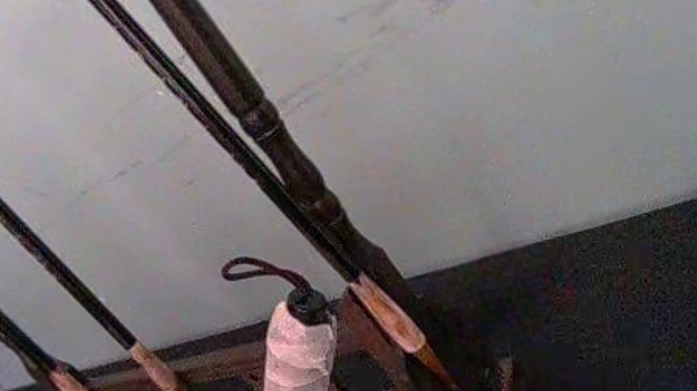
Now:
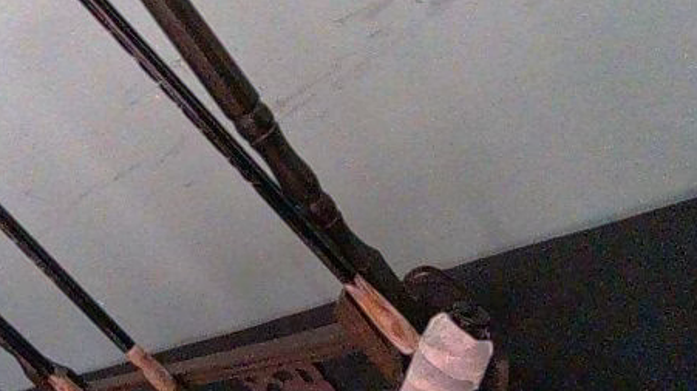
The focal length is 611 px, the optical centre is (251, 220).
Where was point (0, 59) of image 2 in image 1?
[3, 54]
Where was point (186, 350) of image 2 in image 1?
[188, 347]
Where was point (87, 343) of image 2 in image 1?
[88, 340]
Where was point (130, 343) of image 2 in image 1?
[132, 340]
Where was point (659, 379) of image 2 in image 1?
[662, 378]
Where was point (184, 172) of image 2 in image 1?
[187, 168]
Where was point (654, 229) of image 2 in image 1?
[658, 228]
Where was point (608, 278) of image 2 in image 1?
[611, 277]
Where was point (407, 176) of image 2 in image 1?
[410, 174]
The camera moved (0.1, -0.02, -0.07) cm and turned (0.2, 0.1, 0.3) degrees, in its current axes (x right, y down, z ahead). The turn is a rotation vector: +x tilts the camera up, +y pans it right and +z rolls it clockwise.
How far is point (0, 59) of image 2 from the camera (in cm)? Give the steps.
Same point in image 1: (3, 54)
Lens distortion: small
Corrected for the turn = (3, 54) rotated by (-0.2, -0.1, -0.3) degrees = (1, 57)
Disparity in y = 57 - 59 = -2 px, too small to triangulate
Depth by eye ≈ 44.8 cm
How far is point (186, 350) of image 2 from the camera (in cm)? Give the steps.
Same point in image 1: (188, 347)
Lens distortion: small
Corrected for the turn = (188, 347) rotated by (-0.2, -0.1, -0.3) degrees = (188, 350)
Disparity in x = 188 - 186 = 2 px, too small to triangulate
Depth by eye ≈ 58.1 cm
